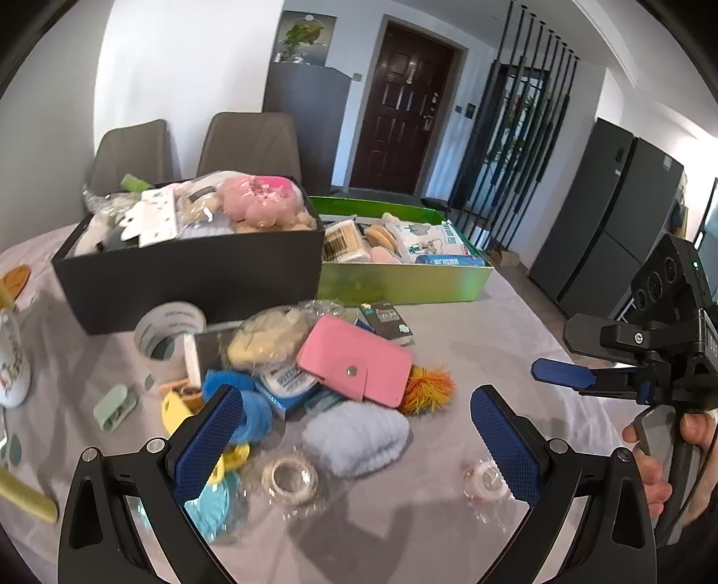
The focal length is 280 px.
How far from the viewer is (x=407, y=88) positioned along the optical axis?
2332mm

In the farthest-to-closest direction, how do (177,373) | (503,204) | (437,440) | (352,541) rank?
1. (503,204)
2. (437,440)
3. (177,373)
4. (352,541)

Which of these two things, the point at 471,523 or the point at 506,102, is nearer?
the point at 471,523

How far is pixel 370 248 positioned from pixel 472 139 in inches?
76.11

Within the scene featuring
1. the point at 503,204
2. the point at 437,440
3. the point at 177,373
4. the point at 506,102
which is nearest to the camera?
the point at 177,373

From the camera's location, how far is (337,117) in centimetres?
108.9

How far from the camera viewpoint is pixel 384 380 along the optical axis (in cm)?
24.3

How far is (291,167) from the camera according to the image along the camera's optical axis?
1.08 meters

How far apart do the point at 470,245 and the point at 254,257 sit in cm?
34.1

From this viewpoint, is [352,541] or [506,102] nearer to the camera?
[352,541]

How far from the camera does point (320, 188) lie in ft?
4.33

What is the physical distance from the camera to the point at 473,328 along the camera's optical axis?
15.39 inches

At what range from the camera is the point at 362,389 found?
0.23m

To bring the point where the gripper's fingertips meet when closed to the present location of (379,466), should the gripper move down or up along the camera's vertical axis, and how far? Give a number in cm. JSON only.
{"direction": "down", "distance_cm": 10.0}

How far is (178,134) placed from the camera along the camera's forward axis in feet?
2.89

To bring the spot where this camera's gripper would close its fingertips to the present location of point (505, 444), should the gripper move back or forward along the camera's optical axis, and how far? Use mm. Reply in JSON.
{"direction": "back", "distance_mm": 58}

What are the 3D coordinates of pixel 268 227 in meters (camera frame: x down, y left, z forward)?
(-0.082, 0.090, 0.264)

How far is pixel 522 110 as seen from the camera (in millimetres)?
1473

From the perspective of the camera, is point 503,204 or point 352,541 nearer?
point 352,541

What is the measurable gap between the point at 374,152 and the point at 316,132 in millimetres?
1955

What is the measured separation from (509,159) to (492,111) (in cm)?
46.9

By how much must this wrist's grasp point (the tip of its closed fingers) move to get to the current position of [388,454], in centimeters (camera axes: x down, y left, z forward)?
(9.1, -2.8, 8.2)

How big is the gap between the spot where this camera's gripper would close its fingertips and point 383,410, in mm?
109

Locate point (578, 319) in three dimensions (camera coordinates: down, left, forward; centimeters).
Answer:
(0.6, -10.6, 10.0)

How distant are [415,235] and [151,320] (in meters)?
0.38

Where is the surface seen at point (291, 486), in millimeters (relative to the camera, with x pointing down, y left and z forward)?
(134, 49, 172)

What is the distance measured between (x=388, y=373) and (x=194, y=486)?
0.20 meters
